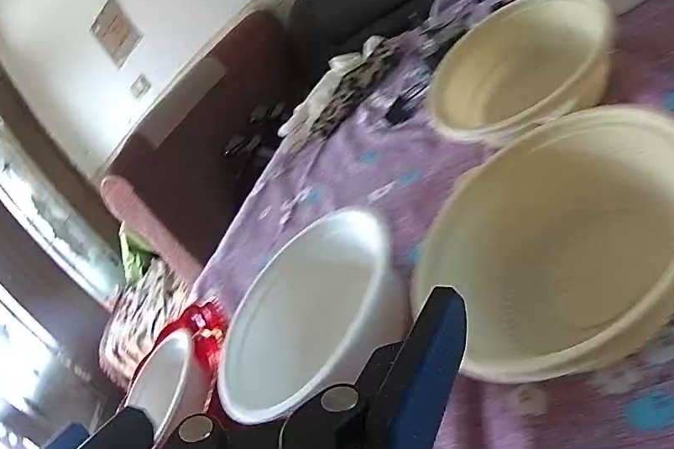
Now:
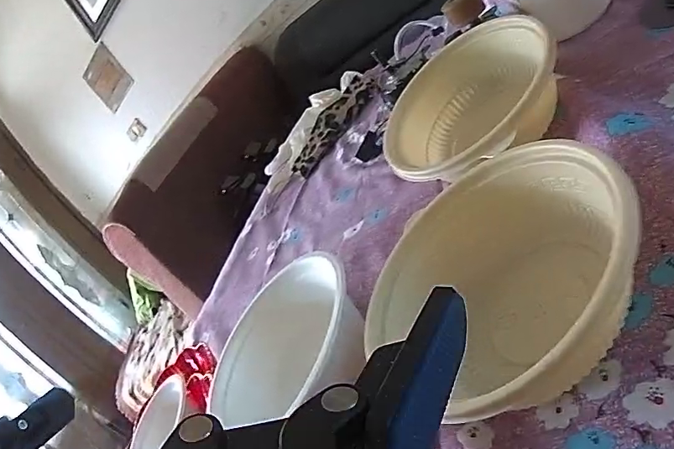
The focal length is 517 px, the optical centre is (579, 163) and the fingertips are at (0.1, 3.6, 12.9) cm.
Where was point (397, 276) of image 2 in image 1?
[447, 237]
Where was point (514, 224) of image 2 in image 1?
[571, 190]
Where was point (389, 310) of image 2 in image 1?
[439, 271]
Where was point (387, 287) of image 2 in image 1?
[437, 247]
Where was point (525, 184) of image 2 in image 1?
[585, 149]
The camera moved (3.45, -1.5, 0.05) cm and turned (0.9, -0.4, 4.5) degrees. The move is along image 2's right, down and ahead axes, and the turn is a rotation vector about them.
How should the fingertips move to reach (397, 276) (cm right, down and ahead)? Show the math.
Same point in image 1: (447, 237)
Lens distortion: too large to triangulate
Estimated depth ≈ 25.8 cm
Right of the camera ≈ -9.7 cm
Down from the camera ≈ 6.0 cm
From the fingertips = (right, down, depth) - fingertips = (-9.7, 6.0, 25.8) - (0.1, 3.6, 12.9) = (-9.8, 2.4, 12.9) cm
Is that point where the fingertips would close? no
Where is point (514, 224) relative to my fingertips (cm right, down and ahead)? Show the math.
Same point in image 1: (571, 190)
Lens distortion: small
With the camera's turn undone = (571, 190) rotated by (-0.9, 0.4, -4.5) degrees = (577, 199)
Disparity in x = 577 - 514 = 63 px
Pixels from centre = 577 - 579 = -2 px
Depth = (focal length * move right - pixels from centre * move ahead) / disparity = (517 * 3.45 - (-2) * 0.05) / 63 = (1783.65 - (-0.1)) / 63 = 1783.75 / 63 = 28.3 cm
Right of the camera = (x - centre x) * depth / focal length = (514 - 579) * 28.3 / 517 = -3.6 cm
Down from the camera = (y - centre y) * depth / focal length = (224 - 163) * 28.3 / 517 = 3.3 cm
From the fingertips = (right, down, depth) - fingertips = (-3.6, 3.3, 28.3) - (0.1, 3.6, 12.9) = (-3.7, -0.3, 15.4) cm
Is that point where the fingertips would close? no
